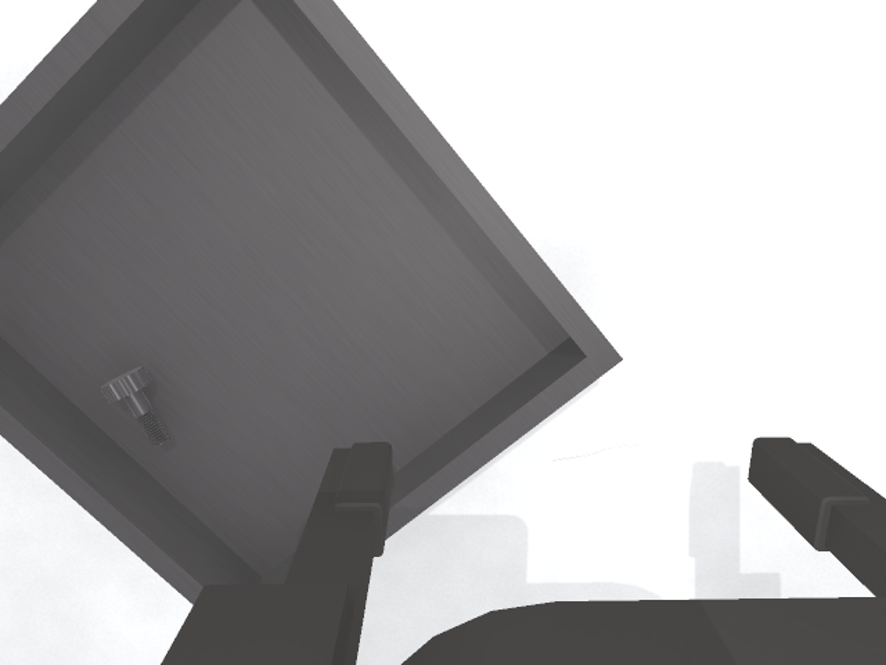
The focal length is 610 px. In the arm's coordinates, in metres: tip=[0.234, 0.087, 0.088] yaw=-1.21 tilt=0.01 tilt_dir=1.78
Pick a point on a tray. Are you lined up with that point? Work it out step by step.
Tray: pixel (256, 283)
Going straight down, the gripper lands at: (547, 406)
Error right in the image: about -0.082 m
Error up in the image: about 0.038 m
Image right, in the arm's axes = (cos(yaw), sin(yaw)) = (cos(-1.21), sin(-1.21)) = (0.353, -0.936)
Image up, in the arm's axes = (-sin(yaw), cos(yaw)) = (0.936, 0.353)
Move = error right * image right + error up * image up = -0.082 * (0.353, -0.936) + 0.038 * (0.936, 0.353) = (0.007, 0.090) m
Goal = tip + move = (0.234, 0.087) + (0.007, 0.090) = (0.241, 0.177) m
Length of the move = sqrt(0.007^2 + 0.090^2) = 0.090 m
Lined up (within 0.02 m)? 0.090 >= 0.02, so no
